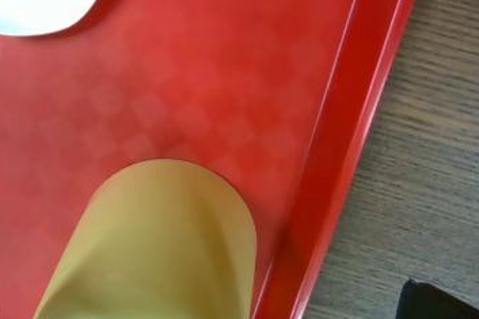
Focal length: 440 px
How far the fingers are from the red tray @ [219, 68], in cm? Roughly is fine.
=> ~10 centimetres.
